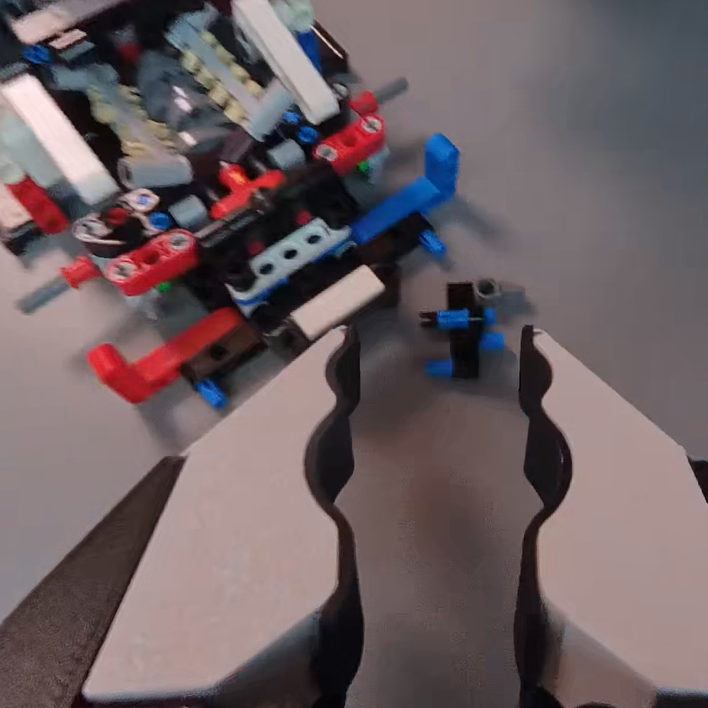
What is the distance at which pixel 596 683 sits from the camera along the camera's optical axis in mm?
62

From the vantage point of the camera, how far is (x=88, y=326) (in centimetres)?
19.9

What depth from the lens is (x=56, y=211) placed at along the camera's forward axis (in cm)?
20.5

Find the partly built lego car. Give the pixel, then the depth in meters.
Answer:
[41, 32], 0.173 meters

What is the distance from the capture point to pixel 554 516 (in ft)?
0.261

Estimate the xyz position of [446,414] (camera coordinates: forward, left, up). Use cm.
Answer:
(17.8, -2.9, -1.9)

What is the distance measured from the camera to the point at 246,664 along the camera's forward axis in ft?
0.214

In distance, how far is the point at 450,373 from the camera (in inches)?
7.01

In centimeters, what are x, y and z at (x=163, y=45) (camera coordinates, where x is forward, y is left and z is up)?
(19.9, 5.3, 9.0)

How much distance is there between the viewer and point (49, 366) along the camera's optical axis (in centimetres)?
19.4

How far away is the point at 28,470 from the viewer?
18.2 cm
